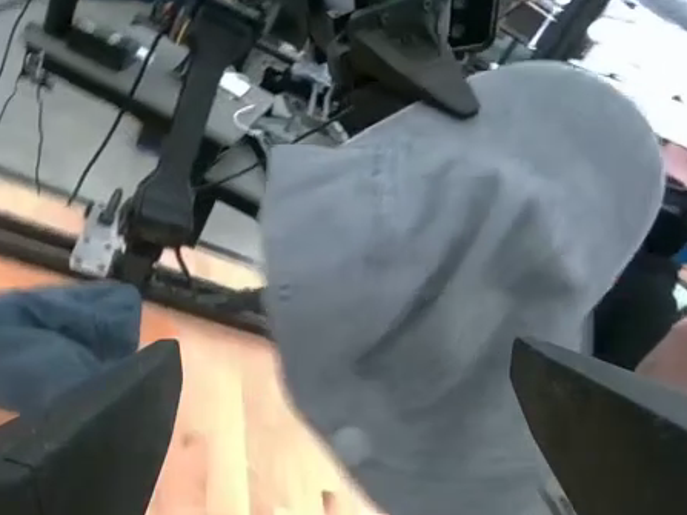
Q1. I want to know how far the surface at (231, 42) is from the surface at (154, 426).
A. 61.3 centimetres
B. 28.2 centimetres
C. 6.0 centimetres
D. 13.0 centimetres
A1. A

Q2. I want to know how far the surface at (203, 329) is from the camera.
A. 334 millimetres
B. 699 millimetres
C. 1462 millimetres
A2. B

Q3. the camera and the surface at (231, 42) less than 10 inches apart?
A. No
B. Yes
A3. A

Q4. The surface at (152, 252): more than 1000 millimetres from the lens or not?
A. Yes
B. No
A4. B

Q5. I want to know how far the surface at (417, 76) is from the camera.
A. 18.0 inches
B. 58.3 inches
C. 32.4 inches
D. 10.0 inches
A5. D

